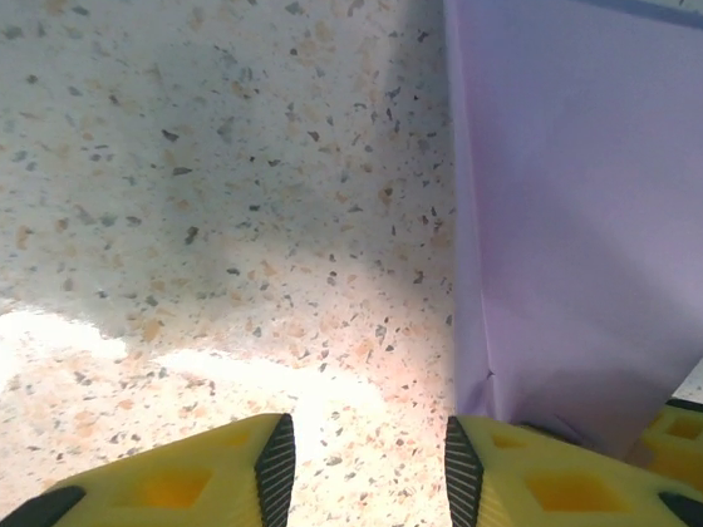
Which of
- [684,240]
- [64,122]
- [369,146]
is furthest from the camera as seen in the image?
[684,240]

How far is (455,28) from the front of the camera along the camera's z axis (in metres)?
0.114

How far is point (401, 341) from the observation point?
13.7 cm

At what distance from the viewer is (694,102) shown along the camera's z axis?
13.7 cm

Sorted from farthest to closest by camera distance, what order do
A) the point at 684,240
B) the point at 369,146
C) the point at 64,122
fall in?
1. the point at 684,240
2. the point at 369,146
3. the point at 64,122

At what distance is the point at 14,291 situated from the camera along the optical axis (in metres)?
0.103

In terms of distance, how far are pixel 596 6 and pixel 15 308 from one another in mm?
156

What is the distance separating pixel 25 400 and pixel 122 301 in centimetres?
3.1

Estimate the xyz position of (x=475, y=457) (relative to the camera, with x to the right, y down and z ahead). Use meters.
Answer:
(0.019, 0.029, 0.073)

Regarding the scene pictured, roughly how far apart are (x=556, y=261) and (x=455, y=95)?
0.059 m

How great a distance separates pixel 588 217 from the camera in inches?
5.62

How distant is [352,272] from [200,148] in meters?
0.047

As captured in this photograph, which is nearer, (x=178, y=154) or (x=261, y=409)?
(x=178, y=154)

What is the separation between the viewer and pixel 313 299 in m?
0.125

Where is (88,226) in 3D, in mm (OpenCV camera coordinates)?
(-56, -8, 104)

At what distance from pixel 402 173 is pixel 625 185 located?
7.2 cm

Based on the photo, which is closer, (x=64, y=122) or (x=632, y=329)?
(x=64, y=122)

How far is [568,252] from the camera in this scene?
5.68 inches

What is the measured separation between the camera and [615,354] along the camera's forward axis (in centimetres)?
16.3

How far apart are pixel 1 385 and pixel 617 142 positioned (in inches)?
6.56

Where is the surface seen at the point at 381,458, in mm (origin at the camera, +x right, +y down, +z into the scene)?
(9, 59, 147)

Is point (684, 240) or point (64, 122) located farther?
point (684, 240)

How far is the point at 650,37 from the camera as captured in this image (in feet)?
0.422
